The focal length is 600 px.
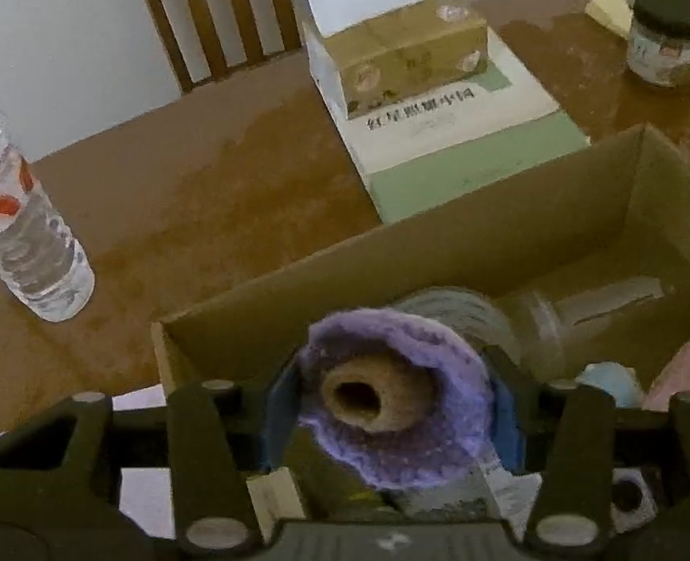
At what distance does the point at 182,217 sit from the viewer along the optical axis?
1.529 ft

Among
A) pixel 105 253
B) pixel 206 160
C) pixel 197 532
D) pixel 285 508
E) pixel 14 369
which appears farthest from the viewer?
pixel 206 160

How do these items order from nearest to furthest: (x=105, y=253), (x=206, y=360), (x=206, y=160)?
(x=206, y=360) < (x=105, y=253) < (x=206, y=160)

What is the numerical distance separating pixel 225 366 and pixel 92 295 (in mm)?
179

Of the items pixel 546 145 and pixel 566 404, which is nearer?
pixel 566 404

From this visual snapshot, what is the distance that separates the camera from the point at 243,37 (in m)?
1.14

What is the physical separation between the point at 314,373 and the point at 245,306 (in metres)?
0.16

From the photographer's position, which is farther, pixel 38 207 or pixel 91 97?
pixel 91 97

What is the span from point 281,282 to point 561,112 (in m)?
0.28

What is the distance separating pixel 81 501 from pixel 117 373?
13.70 inches

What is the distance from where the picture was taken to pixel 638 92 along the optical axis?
1.519ft

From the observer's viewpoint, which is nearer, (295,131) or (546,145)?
(546,145)

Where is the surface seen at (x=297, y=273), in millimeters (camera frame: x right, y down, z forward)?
(-23, -3, 284)

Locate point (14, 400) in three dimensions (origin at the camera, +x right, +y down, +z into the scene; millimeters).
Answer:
(-247, 95, 390)

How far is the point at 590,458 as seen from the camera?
3.10 inches

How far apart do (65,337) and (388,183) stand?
0.888 feet

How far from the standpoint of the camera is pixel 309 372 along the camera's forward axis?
0.14 meters

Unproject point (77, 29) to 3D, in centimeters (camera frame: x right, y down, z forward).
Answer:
(-56.5, -50.0, 106.3)

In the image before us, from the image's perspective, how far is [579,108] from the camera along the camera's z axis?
462 mm

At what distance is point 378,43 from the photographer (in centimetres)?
43.1

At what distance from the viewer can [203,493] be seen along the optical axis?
7.4cm

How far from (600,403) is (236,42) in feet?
4.02

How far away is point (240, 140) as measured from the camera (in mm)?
506
